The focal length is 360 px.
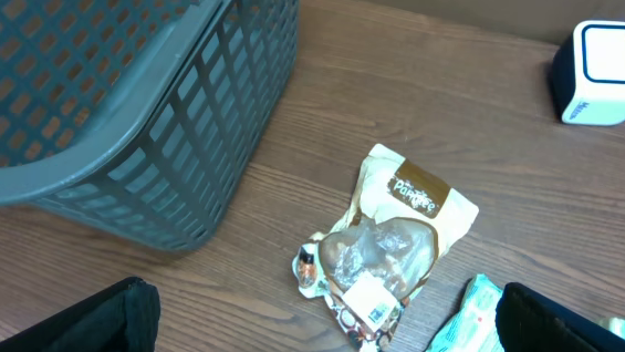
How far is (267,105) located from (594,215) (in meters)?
0.439

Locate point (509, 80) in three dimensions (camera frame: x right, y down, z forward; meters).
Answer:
(0.309, -0.150, 0.548)

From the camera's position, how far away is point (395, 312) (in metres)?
0.381

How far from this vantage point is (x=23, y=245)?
45.9cm

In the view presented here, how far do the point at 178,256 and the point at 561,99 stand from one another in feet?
1.858

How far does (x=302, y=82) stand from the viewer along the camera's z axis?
563 mm

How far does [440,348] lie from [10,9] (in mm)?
562

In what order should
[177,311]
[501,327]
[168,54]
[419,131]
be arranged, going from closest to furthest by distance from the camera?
[501,327], [168,54], [177,311], [419,131]

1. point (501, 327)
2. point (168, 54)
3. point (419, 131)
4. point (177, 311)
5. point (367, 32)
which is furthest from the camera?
point (367, 32)

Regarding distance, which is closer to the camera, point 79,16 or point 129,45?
point 79,16

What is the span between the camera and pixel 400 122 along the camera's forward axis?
1.705 ft

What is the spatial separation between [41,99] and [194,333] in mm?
325

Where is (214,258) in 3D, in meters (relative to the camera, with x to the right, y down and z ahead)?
(-0.119, 0.099, 0.439)

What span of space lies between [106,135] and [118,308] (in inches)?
5.82

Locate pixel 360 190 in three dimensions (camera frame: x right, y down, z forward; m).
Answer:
(0.059, 0.018, 0.443)

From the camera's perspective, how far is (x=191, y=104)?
286mm

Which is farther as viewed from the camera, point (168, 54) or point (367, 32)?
point (367, 32)

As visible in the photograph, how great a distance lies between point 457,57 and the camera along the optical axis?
575 mm

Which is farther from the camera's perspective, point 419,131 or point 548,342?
point 419,131

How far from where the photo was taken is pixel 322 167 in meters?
0.490

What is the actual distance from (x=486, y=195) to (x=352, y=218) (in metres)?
0.183

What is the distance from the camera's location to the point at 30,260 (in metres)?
0.448

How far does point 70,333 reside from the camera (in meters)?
0.069
